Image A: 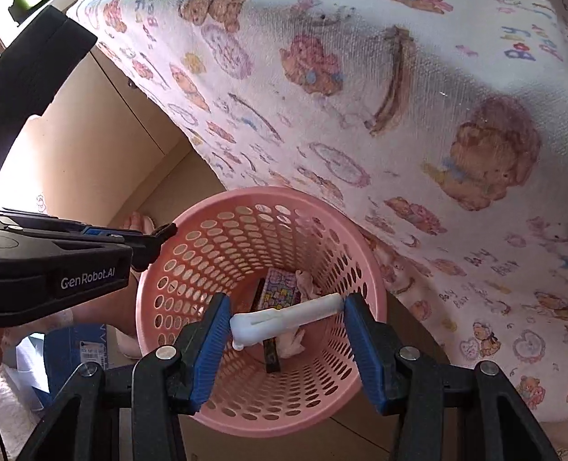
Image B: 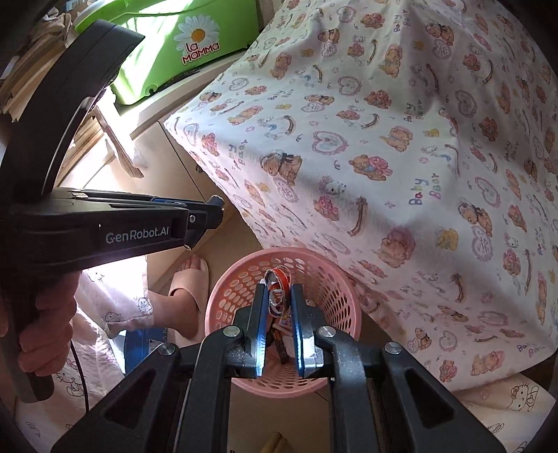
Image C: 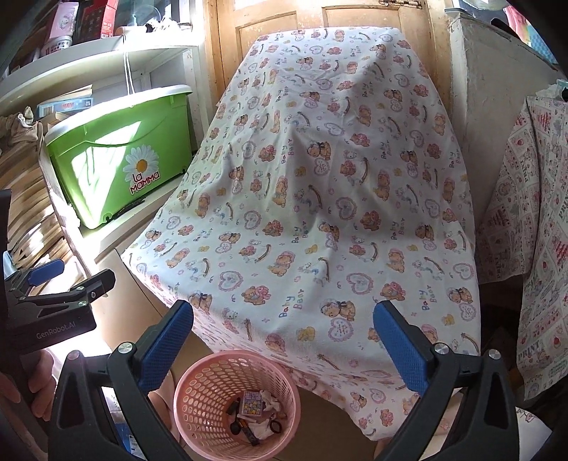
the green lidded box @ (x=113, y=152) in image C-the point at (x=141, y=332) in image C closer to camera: The green lidded box @ (x=113, y=152) in image C
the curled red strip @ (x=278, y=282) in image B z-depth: 125 millimeters
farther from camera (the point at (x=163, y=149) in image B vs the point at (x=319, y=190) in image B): The point at (x=163, y=149) in image B
